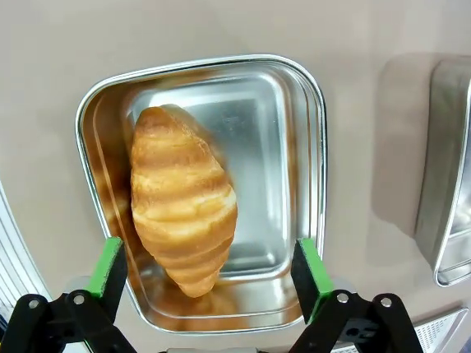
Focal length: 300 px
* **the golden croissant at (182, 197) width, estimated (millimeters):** 67
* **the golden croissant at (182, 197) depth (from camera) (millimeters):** 171
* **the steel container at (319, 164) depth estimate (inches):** 5.8
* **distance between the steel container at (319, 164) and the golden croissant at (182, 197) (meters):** 0.079
